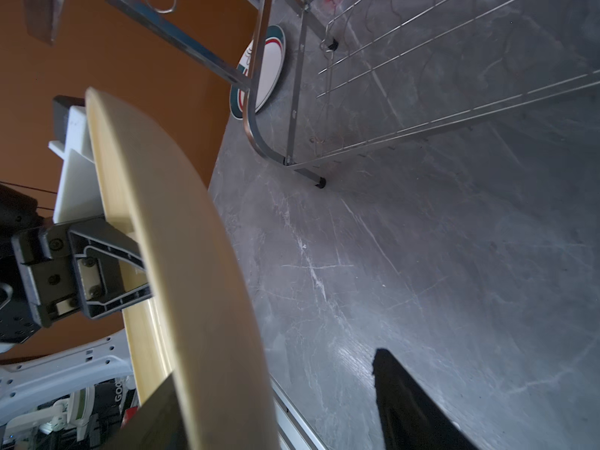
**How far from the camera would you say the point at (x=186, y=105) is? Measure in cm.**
64.4

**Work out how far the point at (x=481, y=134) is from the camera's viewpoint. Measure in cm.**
26.1

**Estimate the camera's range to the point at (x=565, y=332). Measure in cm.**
20.5

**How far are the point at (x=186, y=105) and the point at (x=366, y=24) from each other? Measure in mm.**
476

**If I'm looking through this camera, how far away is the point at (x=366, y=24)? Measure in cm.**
38.7

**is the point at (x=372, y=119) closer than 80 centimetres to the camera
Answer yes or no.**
Yes.

